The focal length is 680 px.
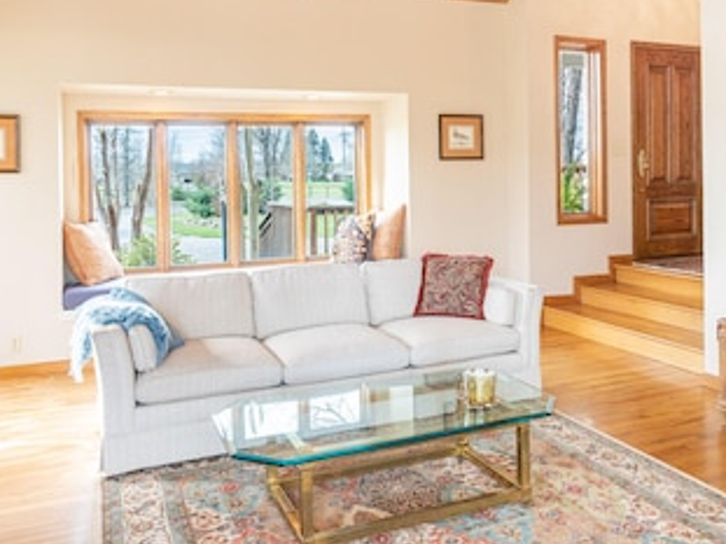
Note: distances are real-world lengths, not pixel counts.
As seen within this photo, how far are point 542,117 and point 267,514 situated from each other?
4.25 m

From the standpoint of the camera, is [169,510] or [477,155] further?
[477,155]

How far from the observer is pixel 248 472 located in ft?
10.4

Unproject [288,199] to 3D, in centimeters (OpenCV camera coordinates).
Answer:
(-66, -66, 603)

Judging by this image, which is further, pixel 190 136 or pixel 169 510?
pixel 190 136

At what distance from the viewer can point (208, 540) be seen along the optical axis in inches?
104

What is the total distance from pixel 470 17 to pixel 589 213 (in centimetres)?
206

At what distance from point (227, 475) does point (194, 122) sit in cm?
335

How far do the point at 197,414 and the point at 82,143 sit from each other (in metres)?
2.95

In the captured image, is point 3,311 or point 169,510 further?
point 3,311

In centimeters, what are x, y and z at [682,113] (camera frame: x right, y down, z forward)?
(302, -151, 626)

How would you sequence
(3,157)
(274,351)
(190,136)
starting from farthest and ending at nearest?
(190,136) > (3,157) > (274,351)

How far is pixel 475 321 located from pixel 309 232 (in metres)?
2.41

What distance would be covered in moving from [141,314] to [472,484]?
1.67 metres

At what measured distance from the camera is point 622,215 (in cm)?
613

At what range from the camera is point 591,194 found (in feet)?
20.1

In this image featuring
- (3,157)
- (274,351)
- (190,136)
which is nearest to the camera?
(274,351)

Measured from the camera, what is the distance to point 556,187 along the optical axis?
5.96 m

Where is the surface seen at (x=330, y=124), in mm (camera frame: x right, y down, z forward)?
(-296, -1350, 6066)

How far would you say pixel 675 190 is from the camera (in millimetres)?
6315

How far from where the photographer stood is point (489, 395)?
115 inches

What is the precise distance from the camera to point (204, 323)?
3806 millimetres

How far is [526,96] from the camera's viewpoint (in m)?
5.76
